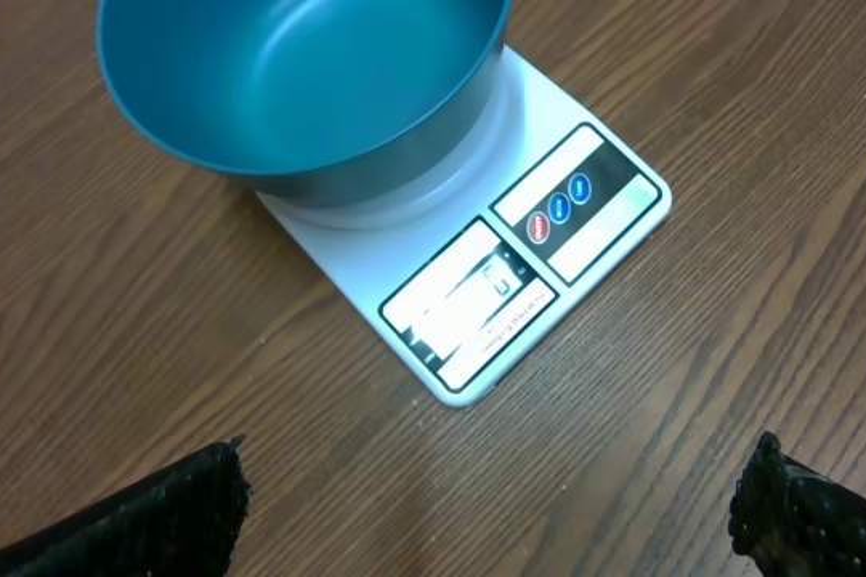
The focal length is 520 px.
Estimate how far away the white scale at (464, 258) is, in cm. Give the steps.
Actual size ≈ 15.1 cm
Edges: (357, 308), (578, 103)
Apparent size = √((578 − 357)² + (308 − 103)²) = 301 px
Depth = focal length × actual size / apparent size = 520 × 15.1 / 301 = 26.1 cm
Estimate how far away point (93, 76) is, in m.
0.331
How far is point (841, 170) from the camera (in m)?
0.267
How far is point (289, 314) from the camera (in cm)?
27.1
